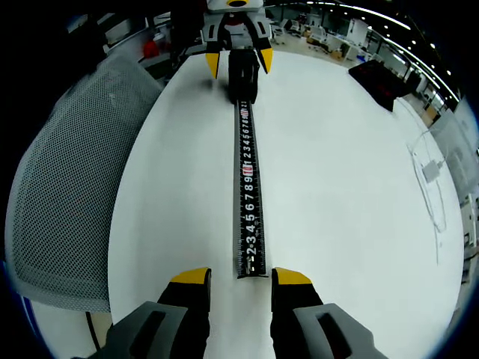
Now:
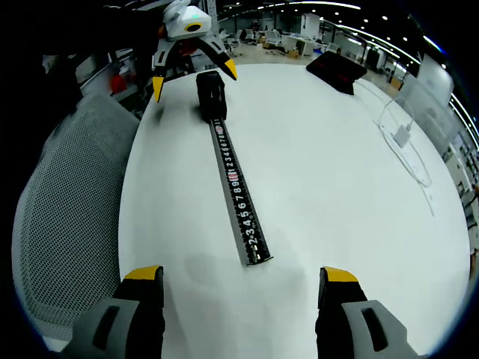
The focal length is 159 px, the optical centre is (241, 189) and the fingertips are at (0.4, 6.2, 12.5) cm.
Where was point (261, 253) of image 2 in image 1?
[257, 266]
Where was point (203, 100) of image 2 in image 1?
[233, 79]
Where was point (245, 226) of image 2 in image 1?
[247, 232]
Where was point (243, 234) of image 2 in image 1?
[243, 241]
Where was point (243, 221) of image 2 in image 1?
[246, 226]
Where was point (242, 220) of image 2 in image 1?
[246, 224]
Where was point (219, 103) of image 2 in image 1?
[250, 85]
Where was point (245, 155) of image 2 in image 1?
[267, 147]
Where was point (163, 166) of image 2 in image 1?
[177, 141]
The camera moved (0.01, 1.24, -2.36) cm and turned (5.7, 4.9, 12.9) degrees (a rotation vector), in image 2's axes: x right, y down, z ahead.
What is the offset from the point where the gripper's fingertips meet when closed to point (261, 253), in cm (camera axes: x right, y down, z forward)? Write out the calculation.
In image 1: (257, 266)
Lens distortion: small
With the camera's turn undone = (257, 266) rotated by (-5.7, -4.9, -12.9) degrees = (263, 281)
Shift in y = 281 - 253 = 28 px
Pixels from centre = 281 - 189 = 92 px
Depth = (focal length * move down - pixels from centre * move ahead) / shift = (159 * 1.24 - 92 * (-2.36)) / 28 = (197.16 - (-217.12)) / 28 = 414.28 / 28 = 14.8 cm
Right of the camera ~ 2.0 cm
Down from the camera ~ 6.3 cm
Offset = (right, down, depth) - fingertips = (2.0, 6.3, 14.8) - (0.4, 6.2, 12.5) = (1.6, 0.1, 2.3) cm
Between the fingers? no
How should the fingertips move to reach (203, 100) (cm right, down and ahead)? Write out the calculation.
In image 1: (233, 79)
Lens distortion: too large to triangulate
Depth ~ 24.6 cm
Right of the camera ~ -6.8 cm
Down from the camera ~ -16.0 cm
Offset = (right, down, depth) - fingertips = (-6.8, -16.0, 24.6) - (0.4, 6.2, 12.5) = (-7.2, -22.2, 12.1) cm
Between the fingers? no
